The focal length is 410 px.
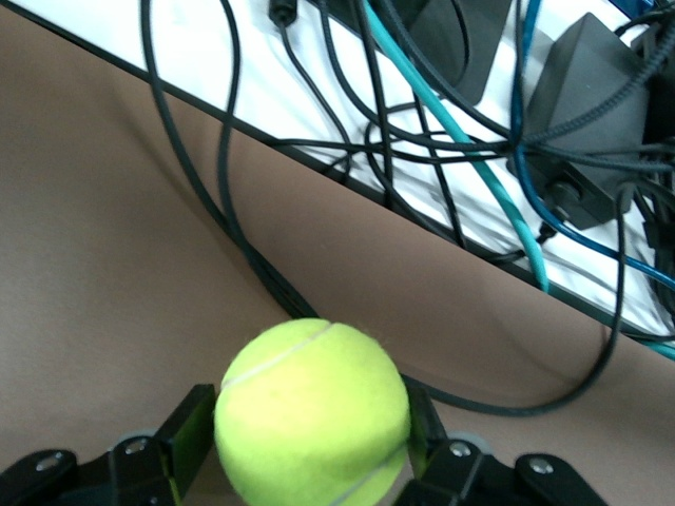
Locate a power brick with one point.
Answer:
(591, 105)

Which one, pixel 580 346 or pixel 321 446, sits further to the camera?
pixel 580 346

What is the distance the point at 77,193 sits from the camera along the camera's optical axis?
6.62 inches

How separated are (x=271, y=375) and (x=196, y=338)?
5.7 centimetres

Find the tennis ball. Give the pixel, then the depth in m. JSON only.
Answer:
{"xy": [312, 406], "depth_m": 0.121}

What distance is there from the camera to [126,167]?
17.9cm

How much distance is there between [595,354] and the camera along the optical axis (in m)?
0.258

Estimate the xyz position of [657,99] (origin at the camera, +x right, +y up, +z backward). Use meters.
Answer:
(0.267, 0.130, -0.340)

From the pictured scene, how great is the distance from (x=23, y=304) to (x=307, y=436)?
11.6 centimetres

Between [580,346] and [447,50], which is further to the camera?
[447,50]

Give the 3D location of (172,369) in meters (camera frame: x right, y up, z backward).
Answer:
(-0.066, -0.045, -0.161)

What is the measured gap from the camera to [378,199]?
242 mm

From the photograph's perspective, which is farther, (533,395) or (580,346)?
(580,346)

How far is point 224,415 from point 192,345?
4.8cm

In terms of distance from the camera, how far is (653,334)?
306 millimetres

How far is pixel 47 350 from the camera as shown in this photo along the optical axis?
0.147m

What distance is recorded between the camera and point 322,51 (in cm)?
25.9

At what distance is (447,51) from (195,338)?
0.264m

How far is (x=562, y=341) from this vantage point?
9.84 inches
